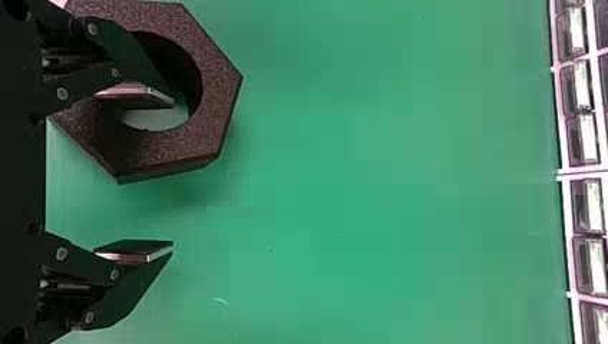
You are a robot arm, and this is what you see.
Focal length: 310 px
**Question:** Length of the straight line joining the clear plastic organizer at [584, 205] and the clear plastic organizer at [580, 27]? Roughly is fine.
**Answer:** 26 cm

